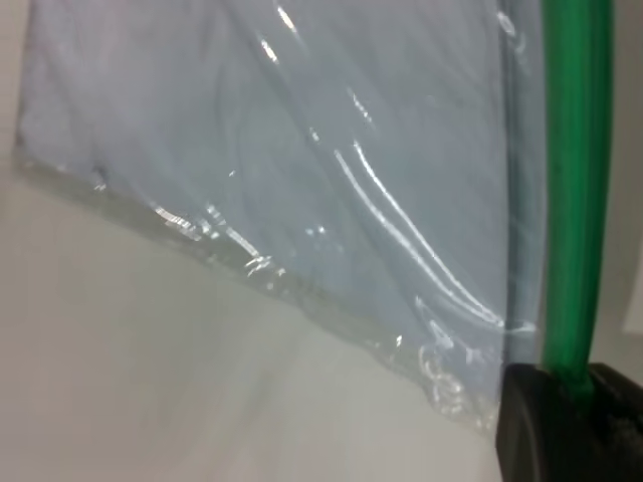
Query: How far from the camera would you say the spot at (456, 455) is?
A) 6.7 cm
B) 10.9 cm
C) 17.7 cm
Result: C)
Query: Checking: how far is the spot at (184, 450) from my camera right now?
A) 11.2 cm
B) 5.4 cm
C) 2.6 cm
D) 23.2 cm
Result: D)
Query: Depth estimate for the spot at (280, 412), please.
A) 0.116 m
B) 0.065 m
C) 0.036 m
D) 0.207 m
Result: D)
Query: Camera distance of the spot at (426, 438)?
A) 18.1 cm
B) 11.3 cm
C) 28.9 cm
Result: A)
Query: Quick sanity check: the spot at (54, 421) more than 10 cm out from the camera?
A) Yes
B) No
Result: A)
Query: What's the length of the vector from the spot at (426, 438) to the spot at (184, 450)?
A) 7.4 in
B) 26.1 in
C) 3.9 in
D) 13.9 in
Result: C)
